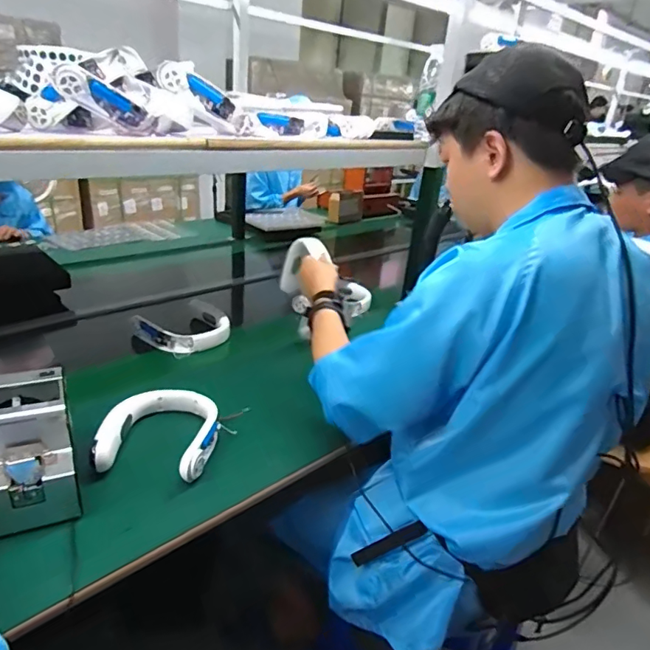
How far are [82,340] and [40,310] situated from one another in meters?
0.139

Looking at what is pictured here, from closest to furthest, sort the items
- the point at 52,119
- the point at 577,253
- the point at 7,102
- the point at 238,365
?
the point at 577,253, the point at 7,102, the point at 52,119, the point at 238,365

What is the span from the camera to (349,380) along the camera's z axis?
75.0cm

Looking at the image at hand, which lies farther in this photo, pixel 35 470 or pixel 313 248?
pixel 313 248

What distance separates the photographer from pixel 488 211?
2.866ft

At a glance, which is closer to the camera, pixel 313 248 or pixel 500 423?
pixel 500 423

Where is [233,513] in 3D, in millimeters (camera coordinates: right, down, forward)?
(-134, 277, 690)

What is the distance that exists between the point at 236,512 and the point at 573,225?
2.073 feet

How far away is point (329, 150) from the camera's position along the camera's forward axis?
1137mm

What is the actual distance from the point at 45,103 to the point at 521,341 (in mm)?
856

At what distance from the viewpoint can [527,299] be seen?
2.089 feet

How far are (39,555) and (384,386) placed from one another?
0.522 meters

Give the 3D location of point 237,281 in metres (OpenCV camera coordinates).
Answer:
(-0.305, -0.147, 1.678)

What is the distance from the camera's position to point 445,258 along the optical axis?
694 millimetres

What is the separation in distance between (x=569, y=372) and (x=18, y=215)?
6.920 feet

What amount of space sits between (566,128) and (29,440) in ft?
2.832

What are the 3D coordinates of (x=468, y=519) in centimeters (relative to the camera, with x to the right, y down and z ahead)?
(22.3, 30.6, 75.6)

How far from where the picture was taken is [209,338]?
1164 millimetres

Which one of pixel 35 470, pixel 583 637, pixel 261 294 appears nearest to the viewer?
pixel 35 470

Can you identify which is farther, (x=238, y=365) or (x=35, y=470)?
(x=238, y=365)

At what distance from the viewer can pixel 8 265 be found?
132.5 centimetres

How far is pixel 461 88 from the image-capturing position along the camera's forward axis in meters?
0.793

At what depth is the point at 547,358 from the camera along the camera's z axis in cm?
65.0
